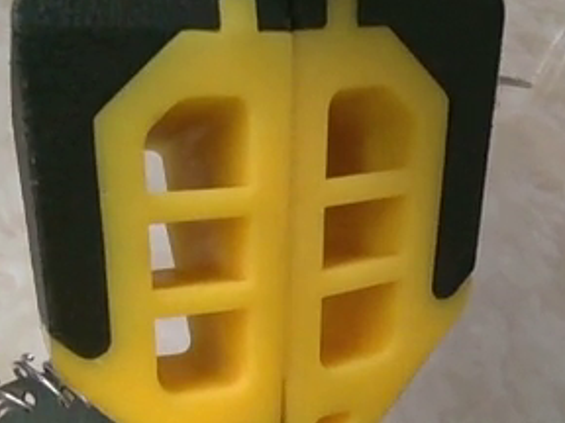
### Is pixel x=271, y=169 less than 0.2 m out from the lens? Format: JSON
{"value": true}

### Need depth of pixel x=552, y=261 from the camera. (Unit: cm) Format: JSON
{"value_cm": 44.2}

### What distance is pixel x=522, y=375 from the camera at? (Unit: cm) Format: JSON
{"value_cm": 38.6}

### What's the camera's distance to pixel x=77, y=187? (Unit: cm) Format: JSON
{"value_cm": 7.5}

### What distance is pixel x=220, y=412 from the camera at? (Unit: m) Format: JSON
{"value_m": 0.089}

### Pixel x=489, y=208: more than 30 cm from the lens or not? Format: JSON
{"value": true}

